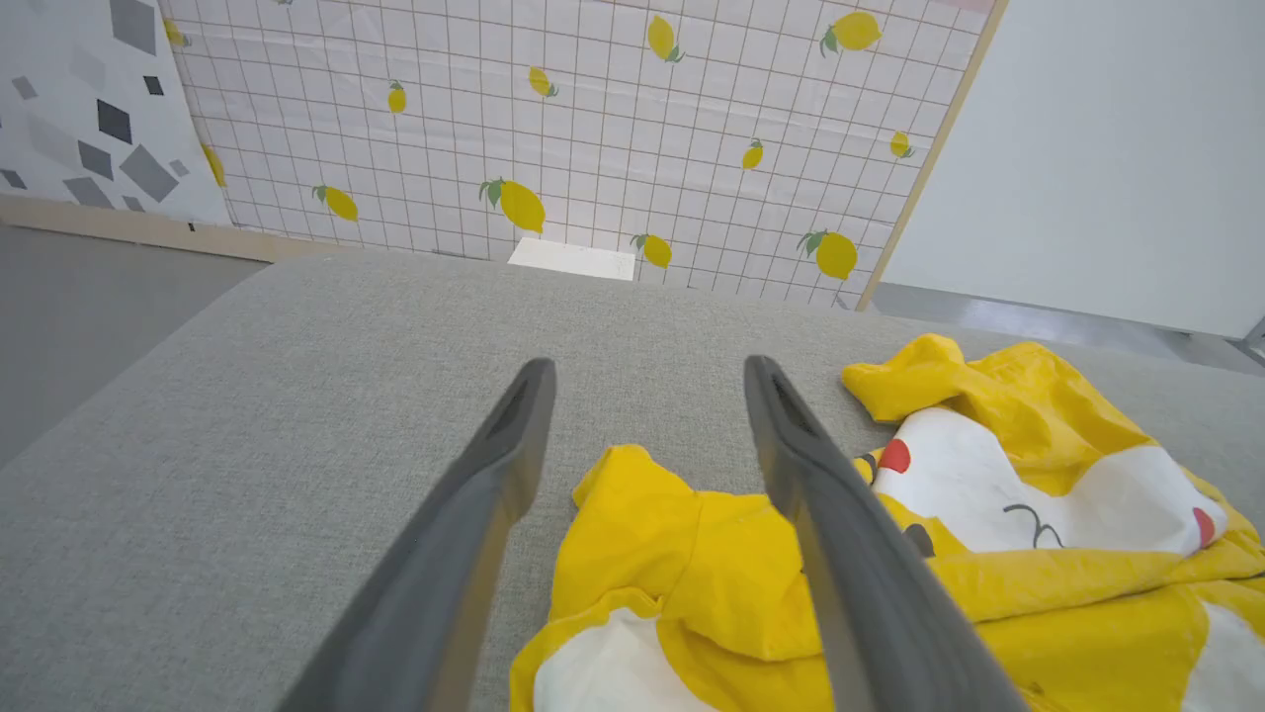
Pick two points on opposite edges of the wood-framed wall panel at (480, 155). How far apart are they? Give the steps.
Actual size ≈ 125.5 cm
Edge pixels: (216, 155), (937, 155)
Apparent size = 937 - 216 = 721 px
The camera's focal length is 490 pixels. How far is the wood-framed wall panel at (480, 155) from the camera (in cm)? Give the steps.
Depth = focal length × actual size / apparent size = 490 × 125.5 / 721 = 85.3 cm
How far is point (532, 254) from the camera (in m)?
0.873
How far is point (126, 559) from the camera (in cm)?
18.8
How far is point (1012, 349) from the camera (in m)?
0.365
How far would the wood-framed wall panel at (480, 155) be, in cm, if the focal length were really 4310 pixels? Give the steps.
Depth = focal length × actual size / apparent size = 4310 × 125.5 / 721 = 750.2 cm
